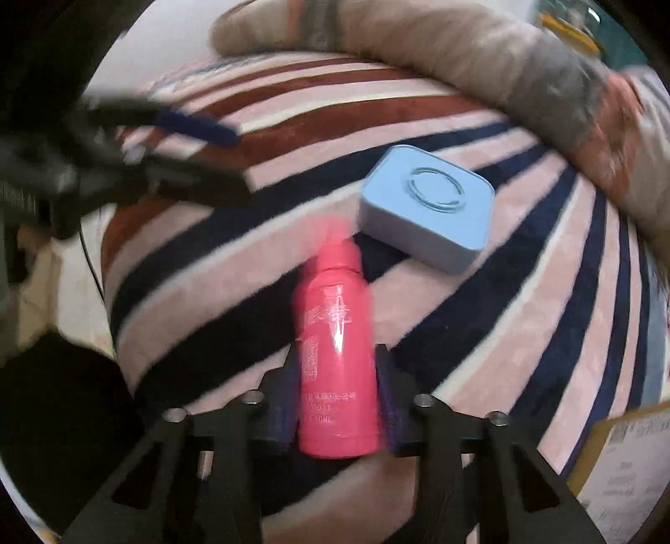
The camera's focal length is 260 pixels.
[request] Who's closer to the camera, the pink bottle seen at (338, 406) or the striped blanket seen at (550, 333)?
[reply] The pink bottle.
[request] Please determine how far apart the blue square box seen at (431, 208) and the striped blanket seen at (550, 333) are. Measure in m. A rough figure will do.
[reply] 0.11 meters.
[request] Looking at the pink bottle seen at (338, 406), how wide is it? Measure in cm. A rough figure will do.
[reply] 3 centimeters.
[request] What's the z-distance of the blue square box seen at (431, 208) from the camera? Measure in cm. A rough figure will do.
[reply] 13 centimeters.
